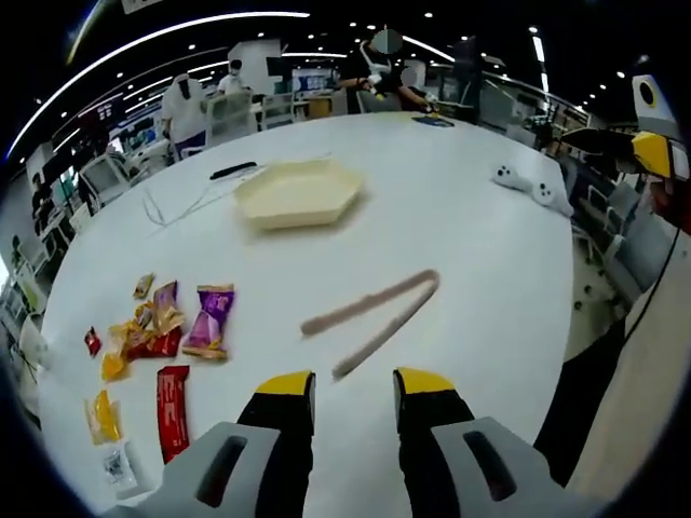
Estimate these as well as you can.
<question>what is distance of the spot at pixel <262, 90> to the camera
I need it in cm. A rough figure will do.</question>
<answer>333 centimeters.</answer>
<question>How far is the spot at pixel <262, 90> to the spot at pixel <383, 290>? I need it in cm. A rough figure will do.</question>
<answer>501 centimeters.</answer>
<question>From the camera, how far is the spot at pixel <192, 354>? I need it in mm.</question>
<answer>152 millimeters.</answer>
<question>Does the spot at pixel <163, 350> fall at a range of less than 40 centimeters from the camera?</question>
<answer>Yes.</answer>
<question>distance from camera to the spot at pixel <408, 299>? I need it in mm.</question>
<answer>215 millimeters.</answer>
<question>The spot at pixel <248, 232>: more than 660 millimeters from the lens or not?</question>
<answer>No.</answer>
